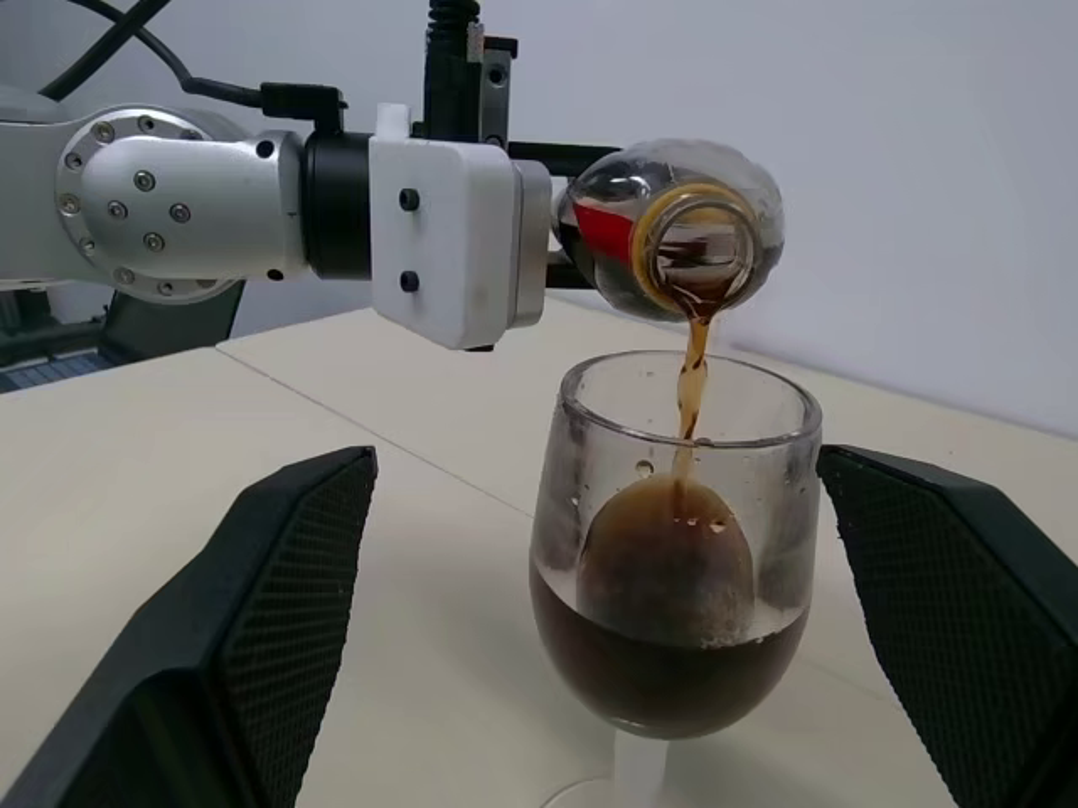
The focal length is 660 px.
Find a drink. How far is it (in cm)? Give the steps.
Pixel: (664, 667)
Opposite edges: (545, 643), (775, 684)
Size in pixels = sqrt((775 - 545)**2 + (684 - 643)**2) = 234 px
Actual size ~ 5.8 cm
Distance from the camera = focal length * actual size / size in pixels = 660 * 5.8 / 234 = 16.4 cm
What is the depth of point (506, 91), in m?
0.187
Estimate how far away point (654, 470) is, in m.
0.142
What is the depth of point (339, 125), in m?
0.199
